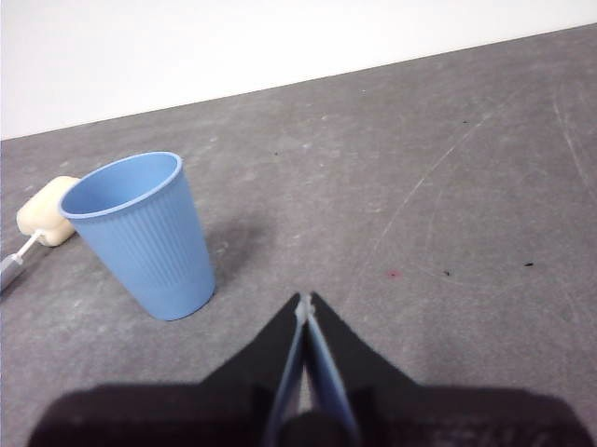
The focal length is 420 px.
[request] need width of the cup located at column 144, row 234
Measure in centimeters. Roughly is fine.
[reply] That'd be about 7 centimeters.
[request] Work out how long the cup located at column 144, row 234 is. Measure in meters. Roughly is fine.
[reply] That's around 0.12 meters.
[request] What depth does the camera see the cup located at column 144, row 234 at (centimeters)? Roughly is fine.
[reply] The camera is 27 centimeters from the cup located at column 144, row 234.
